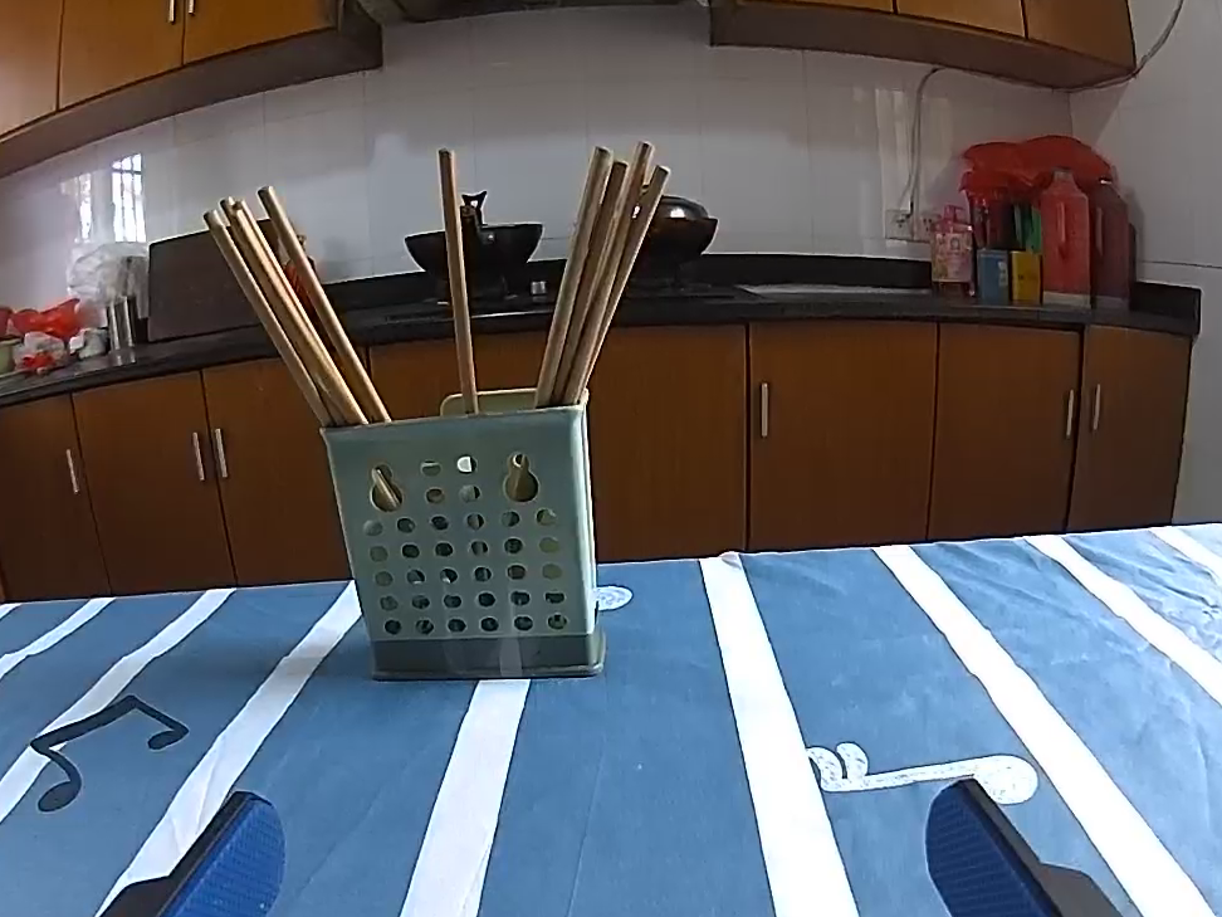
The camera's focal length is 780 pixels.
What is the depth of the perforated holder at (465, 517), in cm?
41.1
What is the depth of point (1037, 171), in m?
1.595
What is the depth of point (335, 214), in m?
1.851
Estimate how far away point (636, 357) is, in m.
1.474
